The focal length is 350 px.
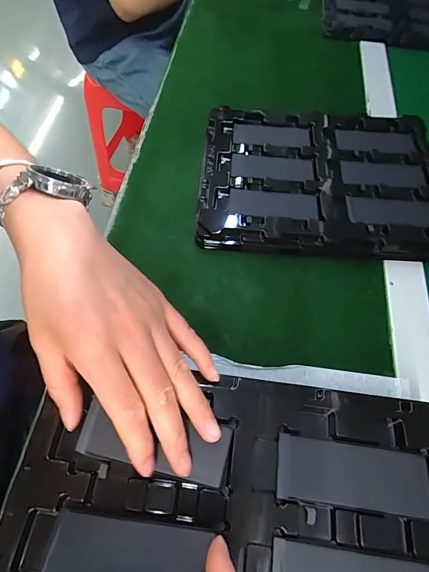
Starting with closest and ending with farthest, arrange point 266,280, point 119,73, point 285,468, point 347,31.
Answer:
point 285,468
point 266,280
point 347,31
point 119,73

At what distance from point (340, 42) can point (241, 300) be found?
520 millimetres

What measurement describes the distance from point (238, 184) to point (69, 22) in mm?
808

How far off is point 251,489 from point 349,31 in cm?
68.9

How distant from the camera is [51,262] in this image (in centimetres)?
21.5

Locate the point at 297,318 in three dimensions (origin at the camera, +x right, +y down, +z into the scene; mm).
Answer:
(78, 31, 331)

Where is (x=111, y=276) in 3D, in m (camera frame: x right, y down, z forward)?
(-0.066, -0.006, 0.226)

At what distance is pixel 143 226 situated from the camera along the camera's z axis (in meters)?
0.384

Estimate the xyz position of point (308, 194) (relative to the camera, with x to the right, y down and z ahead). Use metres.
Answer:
(0.105, -0.102, 0.396)

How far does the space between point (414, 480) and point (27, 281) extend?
0.275 metres

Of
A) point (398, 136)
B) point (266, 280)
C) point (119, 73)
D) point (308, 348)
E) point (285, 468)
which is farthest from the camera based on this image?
point (119, 73)

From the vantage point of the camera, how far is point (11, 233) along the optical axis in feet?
0.748

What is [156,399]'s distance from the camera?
0.209 metres

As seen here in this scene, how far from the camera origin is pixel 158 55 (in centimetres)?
87.4

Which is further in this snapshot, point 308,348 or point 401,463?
point 308,348

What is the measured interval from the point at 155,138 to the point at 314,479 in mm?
412

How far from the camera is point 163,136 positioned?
0.458m

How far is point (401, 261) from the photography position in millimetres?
369

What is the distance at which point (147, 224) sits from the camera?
386 millimetres

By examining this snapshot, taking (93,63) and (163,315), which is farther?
(93,63)

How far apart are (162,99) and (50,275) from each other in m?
0.380

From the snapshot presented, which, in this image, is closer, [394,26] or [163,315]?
[163,315]

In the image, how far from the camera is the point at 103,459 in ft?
0.748
